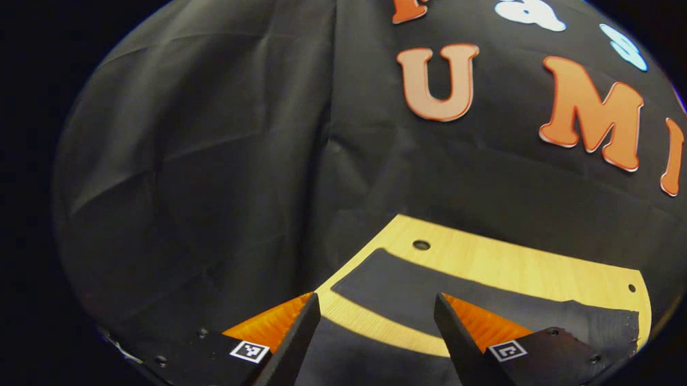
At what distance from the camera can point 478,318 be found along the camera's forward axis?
0.286ft

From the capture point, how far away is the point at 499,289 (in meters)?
0.364

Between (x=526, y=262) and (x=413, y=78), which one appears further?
(x=413, y=78)

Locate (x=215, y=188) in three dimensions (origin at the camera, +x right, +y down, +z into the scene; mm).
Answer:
(-403, -20, 604)

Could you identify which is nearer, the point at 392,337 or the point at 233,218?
the point at 392,337

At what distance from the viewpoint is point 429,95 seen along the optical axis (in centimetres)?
58.9

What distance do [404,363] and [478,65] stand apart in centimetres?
82.4

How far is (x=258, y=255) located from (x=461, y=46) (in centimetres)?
105.7

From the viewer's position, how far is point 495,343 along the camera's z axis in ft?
0.192

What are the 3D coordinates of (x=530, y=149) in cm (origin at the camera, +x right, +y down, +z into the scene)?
(52.0, -15.1, 44.0)

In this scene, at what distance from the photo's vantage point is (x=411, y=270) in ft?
1.550

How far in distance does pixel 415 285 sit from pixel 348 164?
2.058 ft

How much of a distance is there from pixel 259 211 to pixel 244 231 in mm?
97

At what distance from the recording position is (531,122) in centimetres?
40.5

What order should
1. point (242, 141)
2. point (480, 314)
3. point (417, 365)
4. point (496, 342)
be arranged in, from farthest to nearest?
point (242, 141)
point (417, 365)
point (480, 314)
point (496, 342)

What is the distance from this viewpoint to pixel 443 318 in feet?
0.363

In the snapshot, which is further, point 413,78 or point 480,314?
point 413,78

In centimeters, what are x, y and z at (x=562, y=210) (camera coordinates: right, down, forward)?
(65.3, 5.0, 40.6)

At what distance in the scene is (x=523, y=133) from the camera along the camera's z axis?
43.7cm

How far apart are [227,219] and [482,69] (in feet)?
3.096

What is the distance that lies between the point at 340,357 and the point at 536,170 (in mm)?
717

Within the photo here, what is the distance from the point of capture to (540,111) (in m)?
0.369

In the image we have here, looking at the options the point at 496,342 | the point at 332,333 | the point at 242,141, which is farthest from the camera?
the point at 242,141
